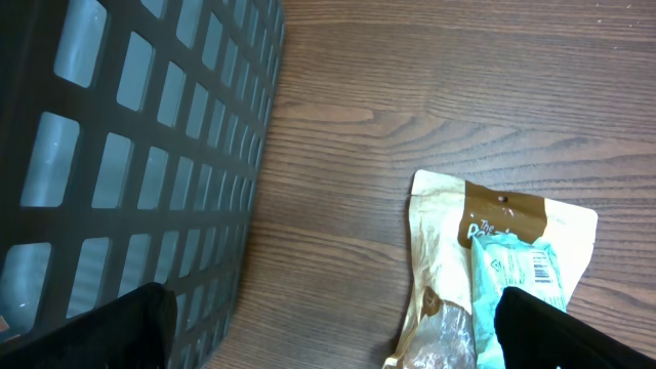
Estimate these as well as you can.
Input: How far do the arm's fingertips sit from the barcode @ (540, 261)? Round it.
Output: 9 in.
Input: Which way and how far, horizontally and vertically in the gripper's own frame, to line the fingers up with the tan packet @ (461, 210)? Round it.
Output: 4 in to the right and 3 in down.
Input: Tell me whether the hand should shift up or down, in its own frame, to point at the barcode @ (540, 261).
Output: Down.
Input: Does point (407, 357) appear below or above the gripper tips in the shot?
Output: Below.
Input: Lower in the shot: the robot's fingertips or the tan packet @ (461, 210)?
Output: The robot's fingertips.
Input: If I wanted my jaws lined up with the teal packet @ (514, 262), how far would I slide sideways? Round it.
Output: 5 in to the right.
